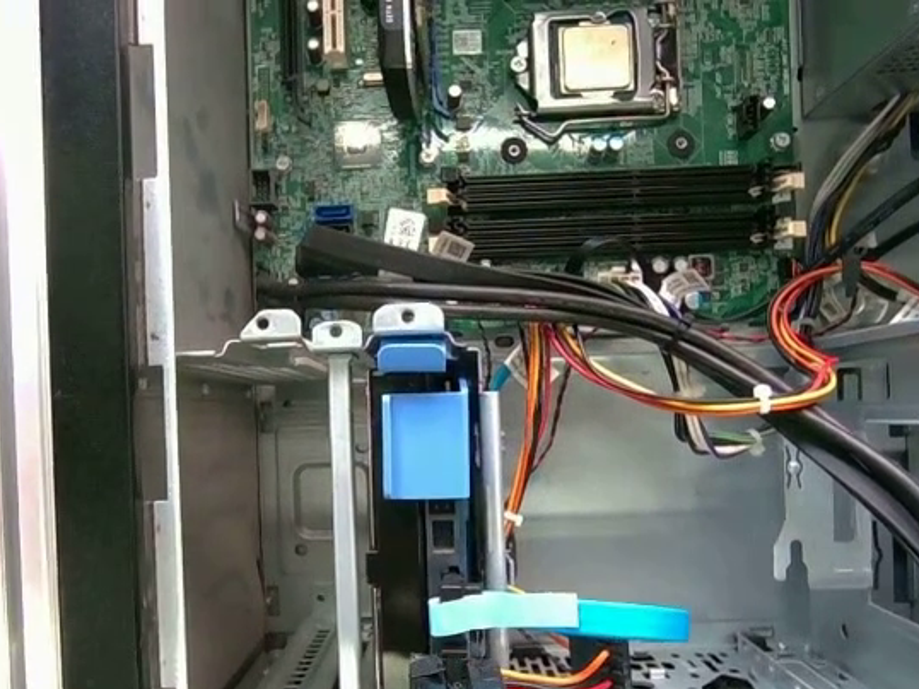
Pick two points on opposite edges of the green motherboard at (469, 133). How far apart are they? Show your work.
Real size ~ 24.5 cm
Opposite edges: (252, 139), (794, 125)
Size in the image = sqrt((794 - 252)**2 + (139 - 125)**2) = 542 px
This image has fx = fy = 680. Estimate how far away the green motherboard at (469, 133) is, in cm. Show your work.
Distance = focal length * real size / size in the image = 680 * 24.5 / 542 = 30.7 cm
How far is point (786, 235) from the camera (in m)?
0.28
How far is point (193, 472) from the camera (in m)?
0.24
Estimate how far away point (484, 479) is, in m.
0.18
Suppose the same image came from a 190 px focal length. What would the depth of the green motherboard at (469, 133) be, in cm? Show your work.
Distance = focal length * real size / size in the image = 190 * 24.5 / 542 = 8.6 cm
